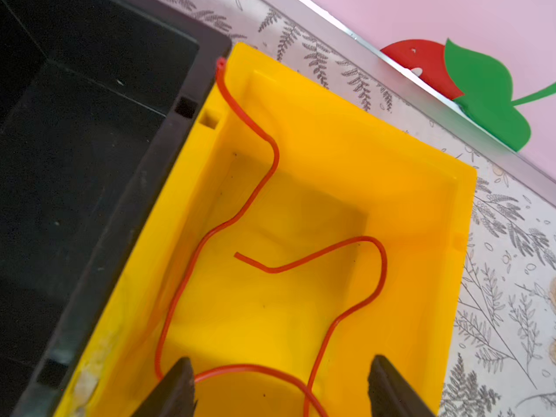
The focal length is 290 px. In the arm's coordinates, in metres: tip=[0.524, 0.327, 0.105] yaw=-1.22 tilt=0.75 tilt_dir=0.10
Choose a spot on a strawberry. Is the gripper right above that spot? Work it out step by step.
Strawberry: pixel (411, 60)
Going straight down, the gripper lands at: (248, 337)
Offset right in the image ≈ 0.133 m
Offset up in the image ≈ 0.198 m
Image right, in the arm's axes = (cos(yaw), sin(yaw)) = (cos(-1.22), sin(-1.22)) = (0.344, -0.939)
Image up, in the arm's axes = (-sin(yaw), cos(yaw)) = (0.939, 0.344)
Move = offset right × image right + offset up × image up = 0.133 × (0.344, -0.939) + 0.198 × (0.939, 0.344) = (0.232, -0.057) m
Goal = tip + move = (0.524, 0.327) + (0.232, -0.057) = (0.756, 0.270) m
Length of the move = √(0.232² + (-0.057)²) = 0.239 m
Lined up (within 0.02 m)? 0.239 ≥ 0.02, so no
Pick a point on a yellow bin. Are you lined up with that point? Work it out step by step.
Yellow bin: pixel (425, 233)
Going straight down, the gripper lands at: (248, 337)
Offset right in the image ≈ 0.079 m
Offset up in the image ≈ 0.049 m
Image right, in the arm's axes = (cos(yaw), sin(yaw)) = (cos(-1.22), sin(-1.22)) = (0.344, -0.939)
Image up, in the arm's axes = (-sin(yaw), cos(yaw)) = (0.939, 0.344)
Move = offset right × image right + offset up × image up = 0.079 × (0.344, -0.939) + 0.049 × (0.939, 0.344) = (0.073, -0.057) m
Goal = tip + move = (0.524, 0.327) + (0.073, -0.057) = (0.597, 0.270) m
Length of the move = √(0.073² + (-0.057)²) = 0.093 m
Lined up (within 0.02 m)? 0.093 ≥ 0.02, so no
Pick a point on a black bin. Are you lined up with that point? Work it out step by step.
Black bin: pixel (3, 157)
Going straight down, the gripper lands at: (248, 337)
Offset right in the image ≈ -0.136 m
Offset up in the image ≈ 0.091 m
Image right, in the arm's axes = (cos(yaw), sin(yaw)) = (cos(-1.22), sin(-1.22)) = (0.344, -0.939)
Image up, in the arm's axes = (-sin(yaw), cos(yaw)) = (0.939, 0.344)
Move = offset right × image right + offset up × image up = -0.136 × (0.344, -0.939) + 0.091 × (0.939, 0.344) = (0.039, 0.159) m
Goal = tip + move = (0.524, 0.327) + (0.039, 0.159) = (0.563, 0.486) m
Length of the move = √(0.039² + 0.159²) = 0.164 m
Lined up (within 0.02 m)? 0.164 ≥ 0.02, so no
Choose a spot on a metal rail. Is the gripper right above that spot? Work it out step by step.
Metal rail: pixel (548, 174)
Going straight down, the gripper lands at: (248, 337)
Offset right in the image ≈ 0.272 m
Offset up in the image ≈ 0.118 m
Image right, in the arm's axes = (cos(yaw), sin(yaw)) = (cos(-1.22), sin(-1.22)) = (0.344, -0.939)
Image up, in the arm's axes = (-sin(yaw), cos(yaw)) = (0.939, 0.344)
Move = offset right × image right + offset up × image up = 0.272 × (0.344, -0.939) + 0.118 × (0.939, 0.344) = (0.204, -0.215) m
Goal = tip + move = (0.524, 0.327) + (0.204, -0.215) = (0.728, 0.112) m
Length of the move = √(0.204² + (-0.215)²) = 0.296 m
Lined up (within 0.02 m)? 0.296 ≥ 0.02, so no
